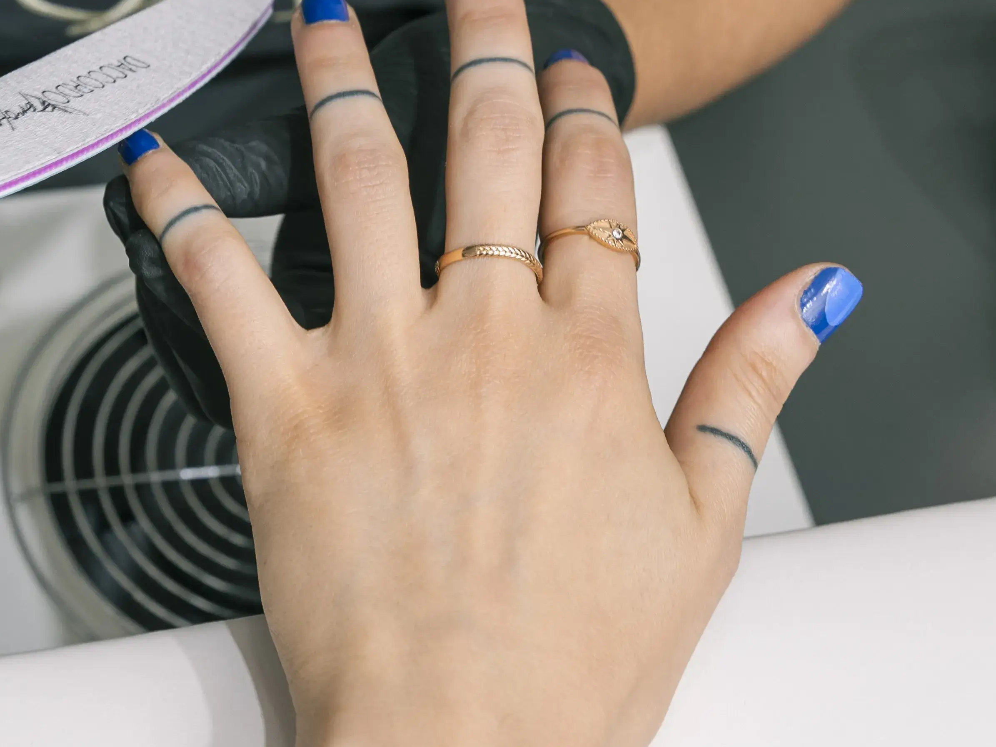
the gold ring at (493, 254) camera depth:
0.497 meters
the nail file at (6, 129) to the gold ring at (493, 254) straight line:
0.110 meters
camera depth of the nail file:
0.495 meters
the spot at (863, 489) distance from viewpoint:
0.731 meters
point-to-point distance the spot at (134, 385)–the spot at (863, 489):
0.274 meters
